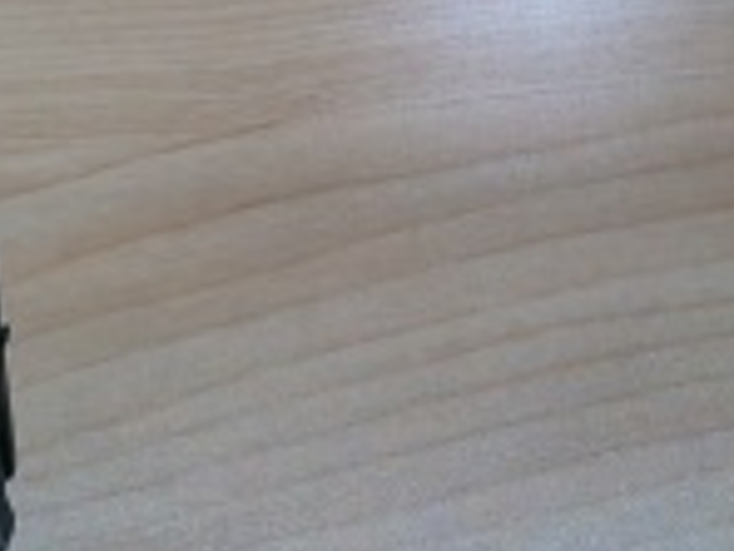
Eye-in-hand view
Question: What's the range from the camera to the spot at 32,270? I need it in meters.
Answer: 0.138

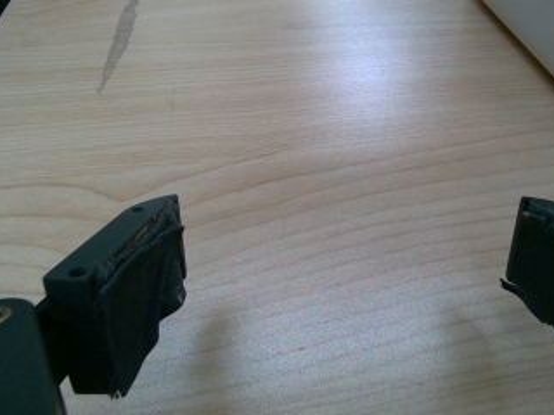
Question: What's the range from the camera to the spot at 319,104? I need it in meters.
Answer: 0.166

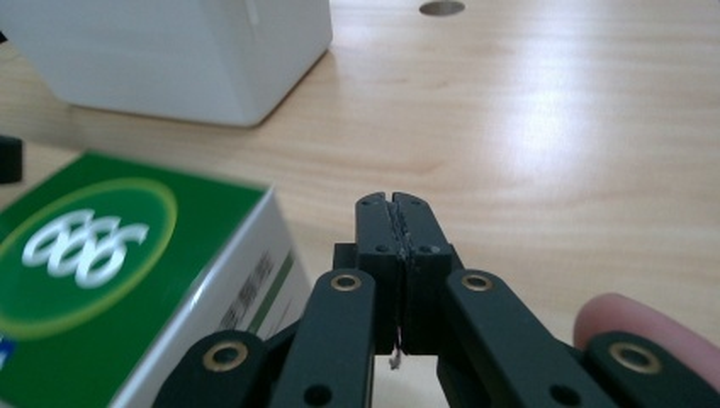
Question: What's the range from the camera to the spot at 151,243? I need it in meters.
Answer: 0.098

